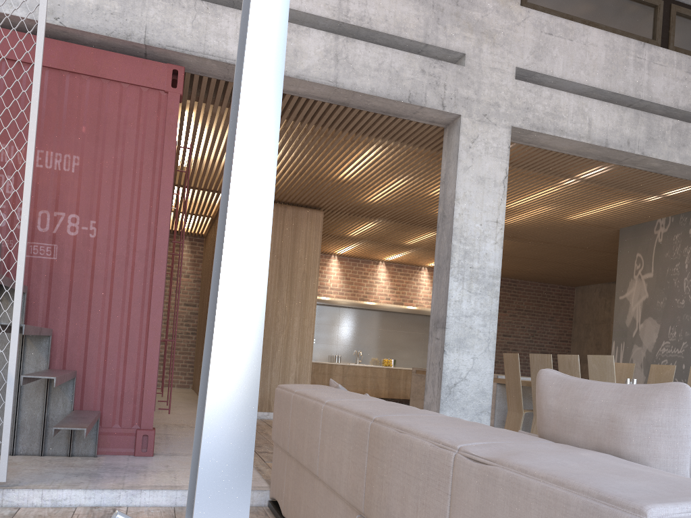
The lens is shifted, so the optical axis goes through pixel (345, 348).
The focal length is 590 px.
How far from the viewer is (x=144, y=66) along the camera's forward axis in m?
4.61

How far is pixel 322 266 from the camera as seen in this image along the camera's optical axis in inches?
517

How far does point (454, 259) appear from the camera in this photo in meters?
5.33

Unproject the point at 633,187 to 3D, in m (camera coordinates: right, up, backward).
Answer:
(3.40, 1.90, -7.00)

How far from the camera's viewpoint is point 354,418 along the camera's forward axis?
2.27m

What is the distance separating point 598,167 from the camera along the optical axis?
21.1 ft

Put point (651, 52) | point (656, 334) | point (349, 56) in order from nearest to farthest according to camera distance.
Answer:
1. point (349, 56)
2. point (651, 52)
3. point (656, 334)

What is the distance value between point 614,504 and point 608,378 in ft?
15.1

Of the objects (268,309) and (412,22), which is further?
(268,309)

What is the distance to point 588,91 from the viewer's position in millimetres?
5883

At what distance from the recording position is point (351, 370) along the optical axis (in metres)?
12.2

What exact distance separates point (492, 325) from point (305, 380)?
4056 mm

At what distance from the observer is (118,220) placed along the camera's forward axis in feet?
15.0

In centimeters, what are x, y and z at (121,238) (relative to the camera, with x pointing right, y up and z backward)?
(-173, 85, -458)

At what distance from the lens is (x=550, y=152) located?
6.10 meters

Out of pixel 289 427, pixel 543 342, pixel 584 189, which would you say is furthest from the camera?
pixel 543 342

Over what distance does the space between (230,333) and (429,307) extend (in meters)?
13.2

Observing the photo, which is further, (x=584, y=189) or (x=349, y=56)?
(x=584, y=189)

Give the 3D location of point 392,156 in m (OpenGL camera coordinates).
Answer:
(0.52, 2.15, -6.61)

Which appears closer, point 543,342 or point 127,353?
point 127,353

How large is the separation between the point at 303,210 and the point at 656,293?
17.0 ft

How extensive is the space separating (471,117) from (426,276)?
8.59m

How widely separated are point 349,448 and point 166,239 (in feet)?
9.95
